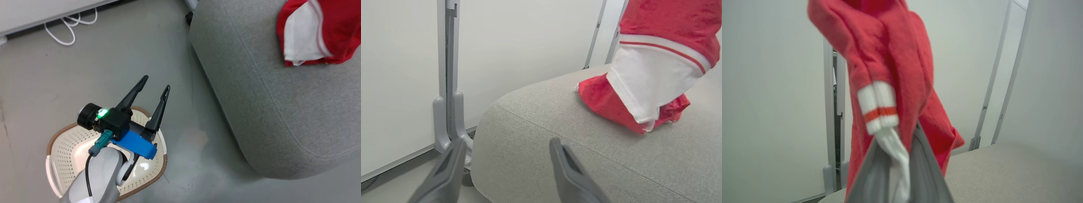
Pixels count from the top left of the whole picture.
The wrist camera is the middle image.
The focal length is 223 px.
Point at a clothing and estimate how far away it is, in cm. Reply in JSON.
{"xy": [670, 16], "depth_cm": 30.1}
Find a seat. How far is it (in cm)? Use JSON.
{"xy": [656, 189], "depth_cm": 29.8}
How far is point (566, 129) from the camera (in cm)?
38.7
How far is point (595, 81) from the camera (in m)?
0.415
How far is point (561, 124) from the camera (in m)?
0.396
